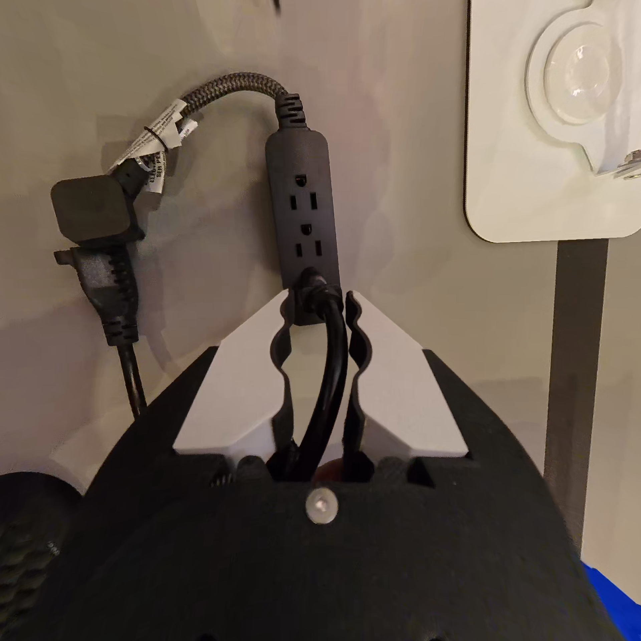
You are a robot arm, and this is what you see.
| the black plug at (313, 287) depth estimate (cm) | 14.5 |
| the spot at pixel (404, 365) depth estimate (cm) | 8.7 |
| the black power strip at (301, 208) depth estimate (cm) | 16.8 |
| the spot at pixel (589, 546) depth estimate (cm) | 27.2 |
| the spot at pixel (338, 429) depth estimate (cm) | 22.3 |
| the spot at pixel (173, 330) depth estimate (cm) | 19.7 |
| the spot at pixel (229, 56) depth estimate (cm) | 17.6 |
